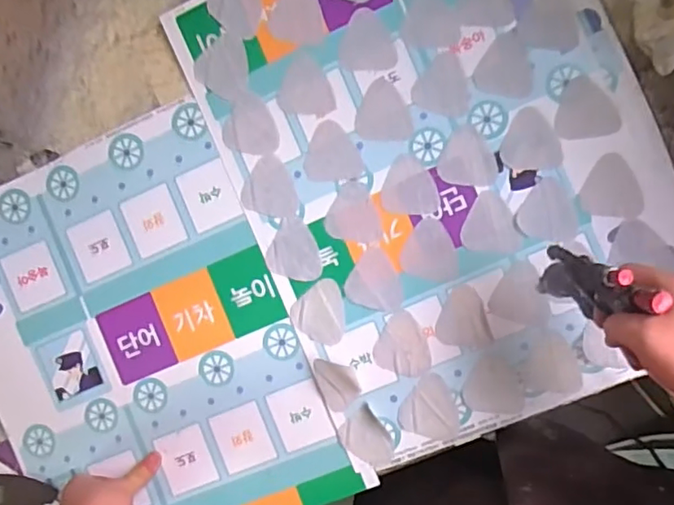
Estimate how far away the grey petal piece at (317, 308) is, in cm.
58.7
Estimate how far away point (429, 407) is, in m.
0.57
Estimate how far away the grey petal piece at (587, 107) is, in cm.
54.2
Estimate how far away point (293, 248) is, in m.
0.59
